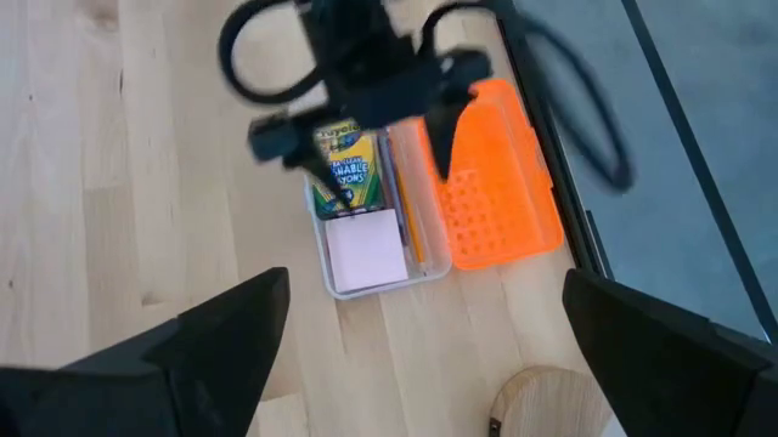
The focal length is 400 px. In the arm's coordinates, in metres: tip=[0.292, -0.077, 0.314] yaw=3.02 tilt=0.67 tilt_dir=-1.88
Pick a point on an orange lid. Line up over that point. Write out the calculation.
Orange lid: at (501, 216)
Spot straight below the gripper: (350, 324)
Gap right in the picture ~ 0.176 m
Gap up in the picture ~ 0.127 m
Picture right, in the arm's axes = (cos(yaw), sin(yaw)) = (cos(3.02), sin(3.02)) = (-0.993, 0.121)
Picture up, in the arm's axes = (-sin(yaw), cos(yaw)) = (-0.121, -0.993)
Move = gap right * picture right + gap up * picture up = 0.176 * (-0.993, 0.121) + 0.127 * (-0.121, -0.993) = (-0.190, -0.105) m
New position = tip + move = (0.292, -0.077) + (-0.190, -0.105) = (0.102, -0.182) m
Length of the move = sqrt((-0.190)**2 + (-0.105)**2) = 0.217 m
Lined up before the move (within 0.02 m)? 0.217 >= 0.02, so no
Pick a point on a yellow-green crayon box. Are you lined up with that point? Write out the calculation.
Yellow-green crayon box: at (349, 145)
Spot straight below the gripper: (350, 324)
Gap right in the picture ~ -0.010 m
Gap up in the picture ~ 0.181 m
Picture right, in the arm's axes = (cos(yaw), sin(yaw)) = (cos(3.02), sin(3.02)) = (-0.993, 0.121)
Picture up, in the arm's axes = (-sin(yaw), cos(yaw)) = (-0.121, -0.993)
Move = gap right * picture right + gap up * picture up = -0.010 * (-0.993, 0.121) + 0.181 * (-0.121, -0.993) = (-0.012, -0.181) m
New position = tip + move = (0.292, -0.077) + (-0.012, -0.181) = (0.280, -0.258) m
Length of the move = sqrt((-0.012)**2 + (-0.181)**2) = 0.181 m
Lined up (within 0.02 m)? 0.181 >= 0.02, so no
